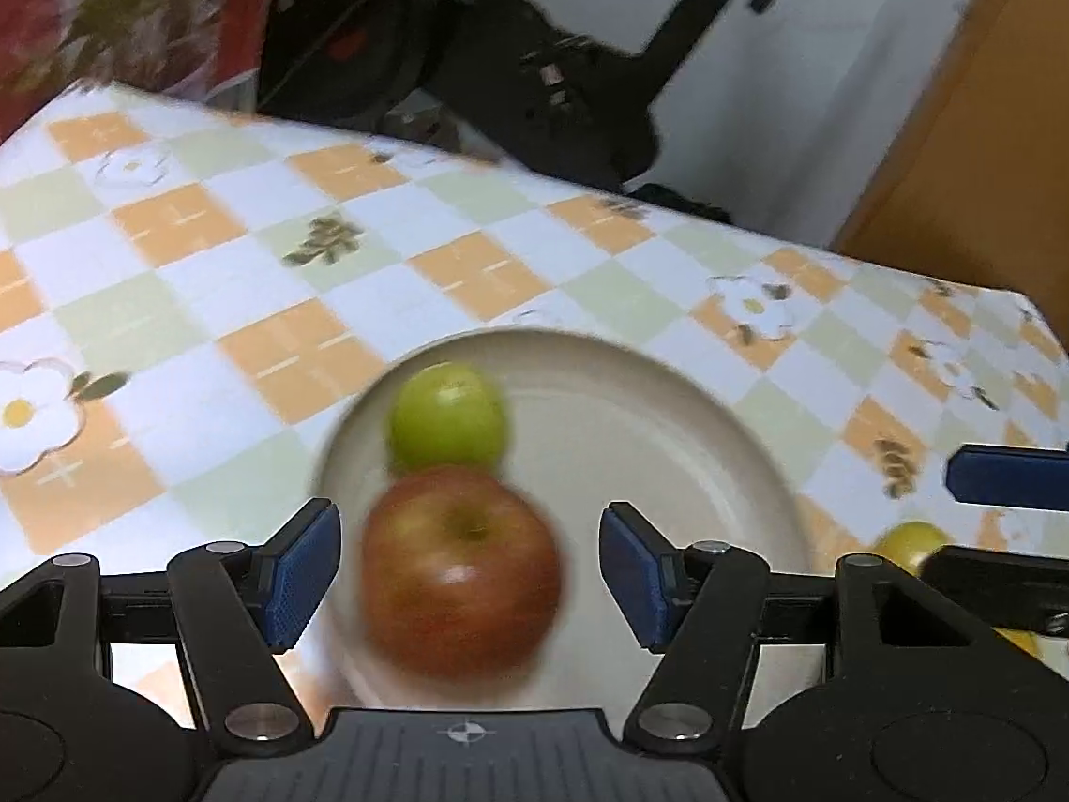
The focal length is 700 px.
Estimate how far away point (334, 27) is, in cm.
102.5
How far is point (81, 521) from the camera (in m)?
0.210
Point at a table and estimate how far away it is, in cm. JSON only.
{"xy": [183, 297], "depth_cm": 29.2}
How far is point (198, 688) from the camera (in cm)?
6.5
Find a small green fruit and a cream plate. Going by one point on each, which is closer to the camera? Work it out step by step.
Small green fruit: at (450, 419), depth ≈ 22.7 cm
Cream plate: at (708, 429), depth ≈ 28.4 cm
Comparison: 22.7 < 28.4
Closer: small green fruit
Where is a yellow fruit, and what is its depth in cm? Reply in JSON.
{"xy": [910, 541], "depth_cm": 24.2}
